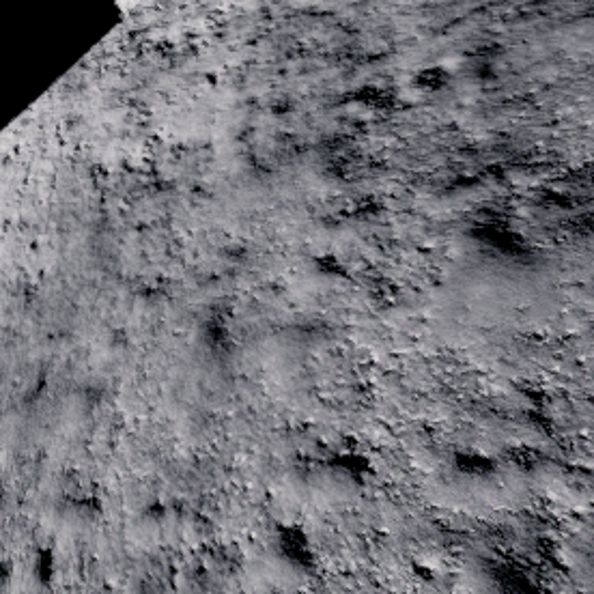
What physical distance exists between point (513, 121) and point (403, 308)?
120 inches

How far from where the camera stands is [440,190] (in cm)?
973

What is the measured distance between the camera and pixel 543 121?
31.0 ft

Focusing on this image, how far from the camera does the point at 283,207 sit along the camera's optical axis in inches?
457

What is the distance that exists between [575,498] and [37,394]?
9.18 meters

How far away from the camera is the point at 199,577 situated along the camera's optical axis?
24.9 feet

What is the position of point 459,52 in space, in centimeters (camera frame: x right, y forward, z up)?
(238, 1164, 377)

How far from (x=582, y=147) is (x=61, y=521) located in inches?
327

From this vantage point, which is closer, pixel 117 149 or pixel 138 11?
pixel 117 149

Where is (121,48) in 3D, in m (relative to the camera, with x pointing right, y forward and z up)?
(-6.01, 22.94, 8.31)

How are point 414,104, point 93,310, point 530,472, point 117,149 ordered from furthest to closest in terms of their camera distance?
point 117,149, point 93,310, point 414,104, point 530,472

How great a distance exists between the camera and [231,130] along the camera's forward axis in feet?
47.9

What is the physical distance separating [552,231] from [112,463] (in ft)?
21.1

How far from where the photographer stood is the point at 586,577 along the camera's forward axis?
18.6 feet

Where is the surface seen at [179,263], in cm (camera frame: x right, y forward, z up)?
(-218, 1230, 59)

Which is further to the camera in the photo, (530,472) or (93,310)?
(93,310)

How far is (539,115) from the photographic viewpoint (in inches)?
377

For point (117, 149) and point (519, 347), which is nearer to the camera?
point (519, 347)

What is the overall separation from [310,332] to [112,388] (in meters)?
3.73

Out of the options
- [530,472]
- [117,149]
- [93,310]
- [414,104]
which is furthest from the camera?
[117,149]

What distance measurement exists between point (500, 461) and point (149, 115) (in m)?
13.9

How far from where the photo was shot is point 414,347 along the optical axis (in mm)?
8157

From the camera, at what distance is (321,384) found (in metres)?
8.53
